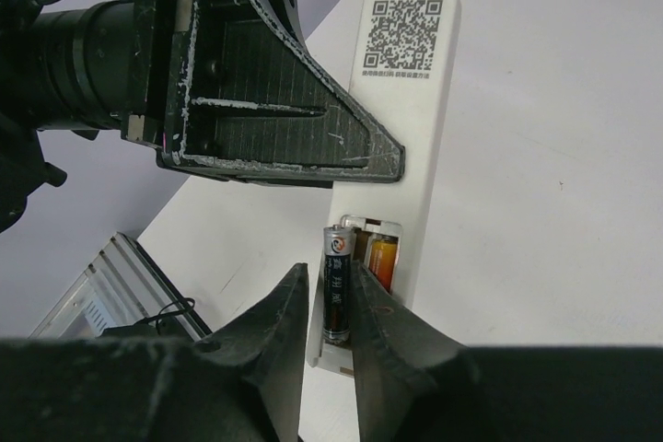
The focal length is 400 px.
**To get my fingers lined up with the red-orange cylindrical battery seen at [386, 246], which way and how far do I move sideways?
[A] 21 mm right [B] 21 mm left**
A

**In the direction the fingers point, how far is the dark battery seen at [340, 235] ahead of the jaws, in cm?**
1.0 cm

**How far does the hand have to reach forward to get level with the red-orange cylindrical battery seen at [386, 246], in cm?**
0.7 cm

